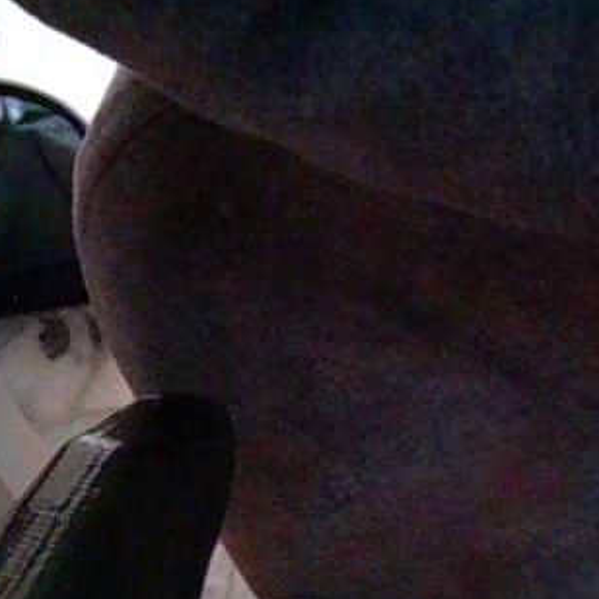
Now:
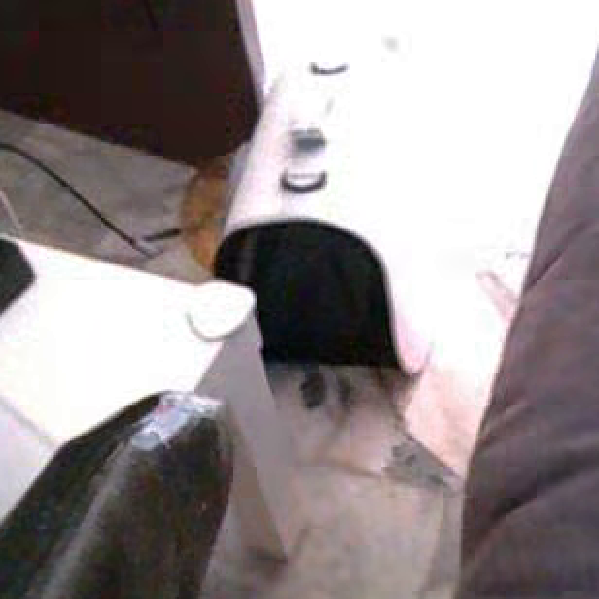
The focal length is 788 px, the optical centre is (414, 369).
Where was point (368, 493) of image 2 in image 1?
hidden
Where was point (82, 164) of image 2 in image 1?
out of view
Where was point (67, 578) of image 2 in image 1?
on the gripper
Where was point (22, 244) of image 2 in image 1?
out of view
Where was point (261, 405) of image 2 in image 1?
out of view
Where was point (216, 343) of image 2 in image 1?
out of view
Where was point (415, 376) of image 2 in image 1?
hidden
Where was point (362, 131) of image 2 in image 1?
out of view
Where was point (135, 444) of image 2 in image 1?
on the gripper
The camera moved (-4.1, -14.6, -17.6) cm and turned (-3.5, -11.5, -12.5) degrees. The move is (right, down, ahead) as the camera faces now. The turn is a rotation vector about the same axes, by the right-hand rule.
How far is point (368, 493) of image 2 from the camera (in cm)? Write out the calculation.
In image 1: hidden, so can't triangulate
Depth: about 84.2 cm
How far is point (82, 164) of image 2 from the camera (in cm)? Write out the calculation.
In image 1: out of view, so can't triangulate
Depth: about 115.7 cm
